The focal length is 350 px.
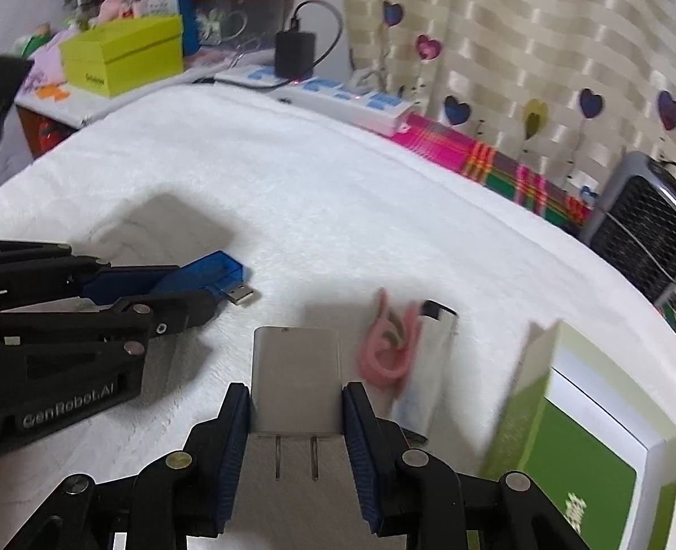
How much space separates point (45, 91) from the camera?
451 mm

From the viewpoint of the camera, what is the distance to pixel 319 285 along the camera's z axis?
0.193m

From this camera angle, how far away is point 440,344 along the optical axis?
0.173 metres

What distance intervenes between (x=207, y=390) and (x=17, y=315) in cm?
9.2

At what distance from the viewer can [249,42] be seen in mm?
575

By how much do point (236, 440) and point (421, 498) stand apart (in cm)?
5.1

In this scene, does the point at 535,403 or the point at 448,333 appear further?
the point at 448,333

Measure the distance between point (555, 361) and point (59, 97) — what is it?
758 mm

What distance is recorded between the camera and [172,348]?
154 mm

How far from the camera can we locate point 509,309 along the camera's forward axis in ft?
0.666

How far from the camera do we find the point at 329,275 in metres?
0.199

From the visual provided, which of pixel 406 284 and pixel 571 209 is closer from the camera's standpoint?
pixel 406 284

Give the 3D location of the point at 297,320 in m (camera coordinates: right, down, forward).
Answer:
(-0.021, 0.023, 0.176)

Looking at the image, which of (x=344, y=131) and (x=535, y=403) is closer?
(x=535, y=403)

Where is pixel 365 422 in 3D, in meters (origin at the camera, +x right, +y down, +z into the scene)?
(0.008, 0.040, 0.090)

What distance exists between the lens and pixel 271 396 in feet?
0.340

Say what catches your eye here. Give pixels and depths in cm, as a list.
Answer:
- pink clip (387, 345): 16.0 cm
- meter (210, 272): 16.7 cm
- white plug charger (297, 374): 10.9 cm

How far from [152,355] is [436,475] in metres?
0.141
